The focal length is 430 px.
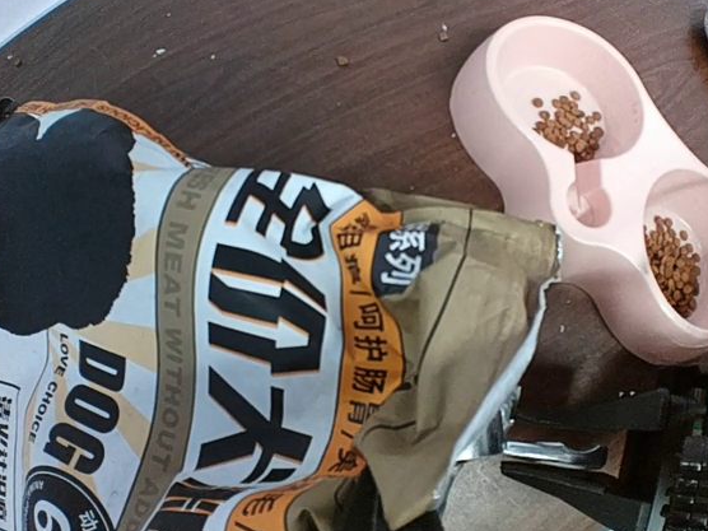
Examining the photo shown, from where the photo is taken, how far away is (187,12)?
0.336 metres

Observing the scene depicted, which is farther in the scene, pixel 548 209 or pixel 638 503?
pixel 548 209

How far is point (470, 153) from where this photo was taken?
299 mm

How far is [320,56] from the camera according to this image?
1.054 feet

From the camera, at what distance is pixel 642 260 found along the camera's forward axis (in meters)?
0.230

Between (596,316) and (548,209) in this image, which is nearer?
(548,209)

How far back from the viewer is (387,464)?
74 mm

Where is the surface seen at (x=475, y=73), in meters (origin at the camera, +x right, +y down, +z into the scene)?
(0.085, -0.137, 0.275)

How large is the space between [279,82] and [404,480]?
315mm

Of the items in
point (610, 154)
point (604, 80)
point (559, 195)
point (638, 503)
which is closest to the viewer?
point (638, 503)

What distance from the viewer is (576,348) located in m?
0.270

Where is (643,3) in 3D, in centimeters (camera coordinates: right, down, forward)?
(32.8, -30.5, 35.1)

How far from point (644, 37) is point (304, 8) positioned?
1.153ft

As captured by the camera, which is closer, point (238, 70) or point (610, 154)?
point (610, 154)

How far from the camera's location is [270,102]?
312 millimetres

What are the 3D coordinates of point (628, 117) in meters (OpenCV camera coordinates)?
(0.209, -0.114, 0.269)

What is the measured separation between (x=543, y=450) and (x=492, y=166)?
0.192m

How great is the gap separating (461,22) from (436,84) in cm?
8.0

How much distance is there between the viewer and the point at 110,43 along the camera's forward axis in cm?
33.1

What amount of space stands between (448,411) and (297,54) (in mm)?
322

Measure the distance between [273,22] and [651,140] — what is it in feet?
1.057

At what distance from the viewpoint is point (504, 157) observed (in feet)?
0.890

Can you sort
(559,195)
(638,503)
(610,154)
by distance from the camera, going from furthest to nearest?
1. (610,154)
2. (559,195)
3. (638,503)
